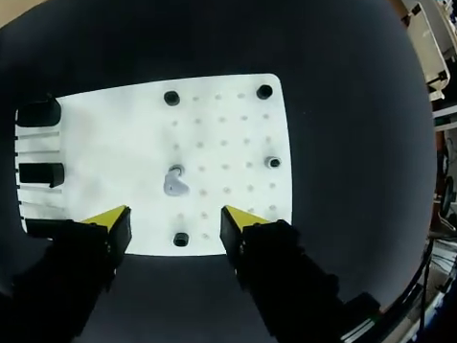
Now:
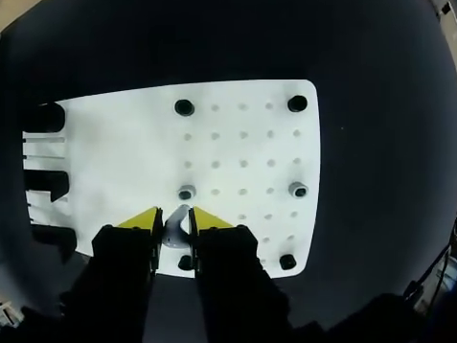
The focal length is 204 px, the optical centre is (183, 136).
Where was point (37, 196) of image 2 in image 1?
[29, 192]
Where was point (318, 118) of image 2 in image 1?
[283, 103]
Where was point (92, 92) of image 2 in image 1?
[85, 90]
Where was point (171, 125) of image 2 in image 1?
[159, 114]
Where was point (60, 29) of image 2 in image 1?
[52, 34]
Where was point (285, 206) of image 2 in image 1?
[264, 177]
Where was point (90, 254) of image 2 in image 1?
hidden
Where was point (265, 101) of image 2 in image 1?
[238, 91]
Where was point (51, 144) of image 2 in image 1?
[45, 139]
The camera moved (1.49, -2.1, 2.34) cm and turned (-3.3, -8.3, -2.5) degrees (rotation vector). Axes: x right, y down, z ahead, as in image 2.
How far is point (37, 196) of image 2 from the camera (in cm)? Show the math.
Match in image 1: (29, 192)
Lens distortion: too large to triangulate
Estimated depth ≈ 18.2 cm
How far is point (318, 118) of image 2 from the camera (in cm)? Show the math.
Match in image 1: (283, 103)
Lens distortion: too large to triangulate
Estimated depth ≈ 12.5 cm
